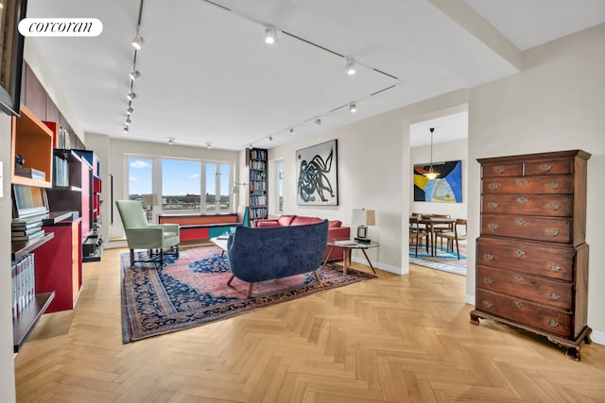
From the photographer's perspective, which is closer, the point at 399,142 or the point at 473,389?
the point at 473,389

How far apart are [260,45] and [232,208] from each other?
20.3 ft

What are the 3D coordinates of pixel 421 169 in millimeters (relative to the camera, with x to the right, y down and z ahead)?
(3228, -875, 7387)

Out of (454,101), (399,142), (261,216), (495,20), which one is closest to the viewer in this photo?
(495,20)

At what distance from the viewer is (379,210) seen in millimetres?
4547

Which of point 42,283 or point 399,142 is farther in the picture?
point 399,142

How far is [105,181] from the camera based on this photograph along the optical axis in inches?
241

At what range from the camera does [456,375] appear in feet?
6.06

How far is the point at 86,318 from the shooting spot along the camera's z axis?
264 centimetres

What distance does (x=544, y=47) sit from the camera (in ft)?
8.32

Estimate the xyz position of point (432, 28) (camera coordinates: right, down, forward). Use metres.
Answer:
(0.95, -1.27, 1.99)

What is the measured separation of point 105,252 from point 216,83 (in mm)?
4679

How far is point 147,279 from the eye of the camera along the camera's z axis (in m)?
3.89

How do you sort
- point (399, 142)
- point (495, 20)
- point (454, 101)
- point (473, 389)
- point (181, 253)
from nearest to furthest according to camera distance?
point (473, 389), point (495, 20), point (454, 101), point (399, 142), point (181, 253)

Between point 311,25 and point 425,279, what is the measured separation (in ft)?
11.7

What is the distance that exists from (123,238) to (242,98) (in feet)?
15.9

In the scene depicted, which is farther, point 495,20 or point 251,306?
point 251,306

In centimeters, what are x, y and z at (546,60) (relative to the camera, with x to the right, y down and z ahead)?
(228, -131, 253)

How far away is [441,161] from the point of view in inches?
272

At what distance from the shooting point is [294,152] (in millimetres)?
6664

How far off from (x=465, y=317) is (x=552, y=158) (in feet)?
5.44

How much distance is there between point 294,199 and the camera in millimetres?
6727

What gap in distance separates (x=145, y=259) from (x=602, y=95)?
648cm
